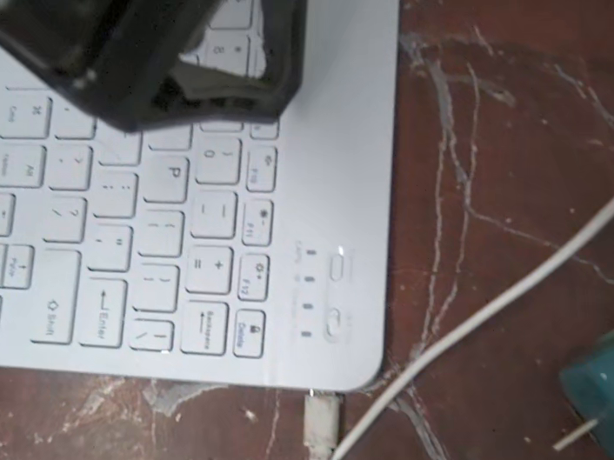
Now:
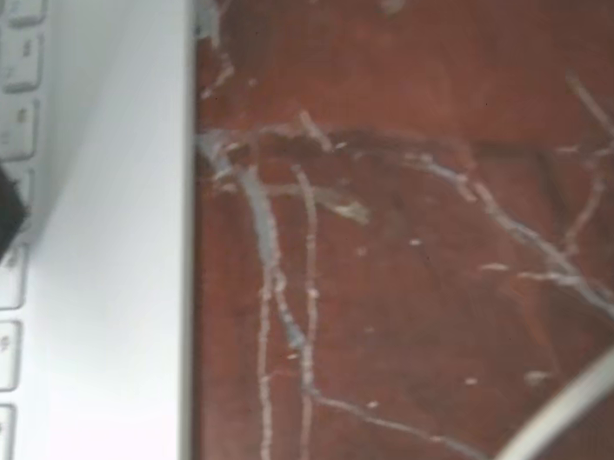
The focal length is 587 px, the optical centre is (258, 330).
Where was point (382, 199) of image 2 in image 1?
[524, 91]
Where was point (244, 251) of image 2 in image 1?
[429, 117]
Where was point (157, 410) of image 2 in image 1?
[373, 209]
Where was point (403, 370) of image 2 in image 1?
[529, 201]
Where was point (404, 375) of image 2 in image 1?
[530, 203]
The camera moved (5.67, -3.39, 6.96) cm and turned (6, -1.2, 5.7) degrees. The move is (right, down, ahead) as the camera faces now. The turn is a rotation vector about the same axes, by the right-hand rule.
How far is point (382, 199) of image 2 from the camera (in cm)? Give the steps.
Same point in image 1: (524, 91)
Lens distortion: small, but non-square pixels can throw off triangulation
Depth by eye ≈ 12.2 cm
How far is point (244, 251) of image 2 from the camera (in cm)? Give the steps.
Same point in image 1: (429, 117)
Lens distortion: small, but non-square pixels can throw off triangulation
Depth by eye ≈ 12.5 cm
